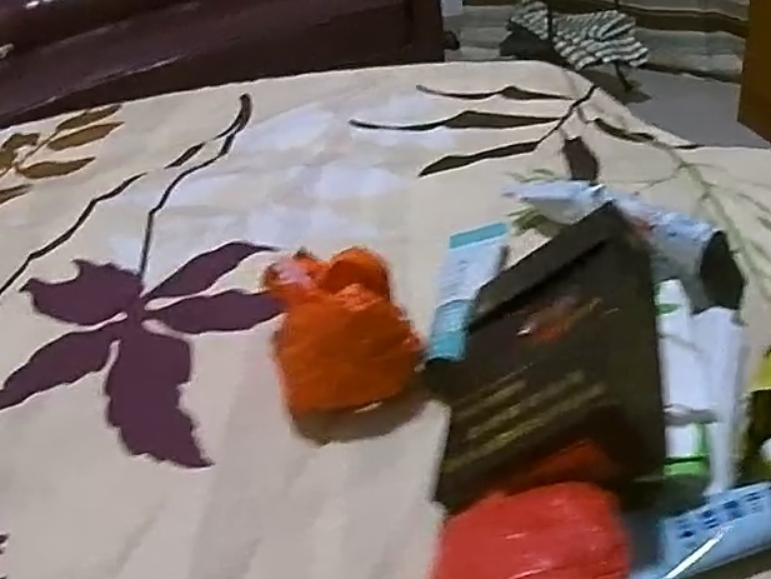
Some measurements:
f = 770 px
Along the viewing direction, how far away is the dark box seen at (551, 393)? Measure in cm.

17.3 cm

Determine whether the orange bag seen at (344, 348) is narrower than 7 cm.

yes

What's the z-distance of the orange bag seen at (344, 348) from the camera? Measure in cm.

20.8 cm

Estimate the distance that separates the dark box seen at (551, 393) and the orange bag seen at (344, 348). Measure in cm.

6.3 cm

